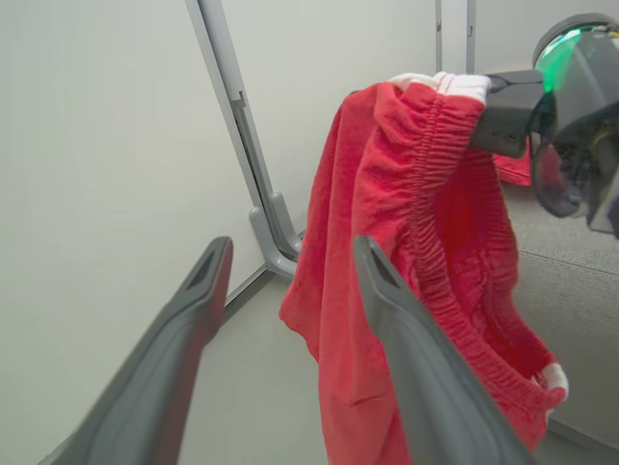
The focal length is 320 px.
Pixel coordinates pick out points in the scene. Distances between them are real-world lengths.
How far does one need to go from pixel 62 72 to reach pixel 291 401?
673 millimetres

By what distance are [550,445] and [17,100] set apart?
90.3 centimetres

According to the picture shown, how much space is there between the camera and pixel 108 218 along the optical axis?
1.739 feet

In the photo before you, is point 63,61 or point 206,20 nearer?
point 63,61

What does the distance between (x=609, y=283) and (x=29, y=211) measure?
717 millimetres

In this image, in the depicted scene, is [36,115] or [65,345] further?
[65,345]

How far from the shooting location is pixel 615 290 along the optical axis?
0.289 metres

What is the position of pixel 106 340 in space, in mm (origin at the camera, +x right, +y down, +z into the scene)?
(-377, 200, 574)

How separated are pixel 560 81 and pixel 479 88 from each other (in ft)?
0.093

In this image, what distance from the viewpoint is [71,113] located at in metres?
0.455

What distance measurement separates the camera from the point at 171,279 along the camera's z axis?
0.649 meters

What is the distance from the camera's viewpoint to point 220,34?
607mm

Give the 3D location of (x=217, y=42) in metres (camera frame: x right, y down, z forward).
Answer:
(-0.183, -0.381, 0.609)

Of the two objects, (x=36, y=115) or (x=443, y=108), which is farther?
(x=36, y=115)

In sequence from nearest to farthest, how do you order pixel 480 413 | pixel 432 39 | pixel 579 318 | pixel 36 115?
pixel 480 413 < pixel 579 318 < pixel 36 115 < pixel 432 39

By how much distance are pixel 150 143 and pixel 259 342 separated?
488mm

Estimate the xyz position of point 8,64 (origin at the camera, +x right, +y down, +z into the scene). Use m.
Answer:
(-0.404, -0.225, 0.387)

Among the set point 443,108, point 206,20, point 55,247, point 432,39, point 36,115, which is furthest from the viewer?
point 432,39

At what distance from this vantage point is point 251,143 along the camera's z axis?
730 mm

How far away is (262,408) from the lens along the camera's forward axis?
60.9 cm

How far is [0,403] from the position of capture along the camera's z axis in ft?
1.525

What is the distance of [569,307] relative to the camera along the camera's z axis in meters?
0.313
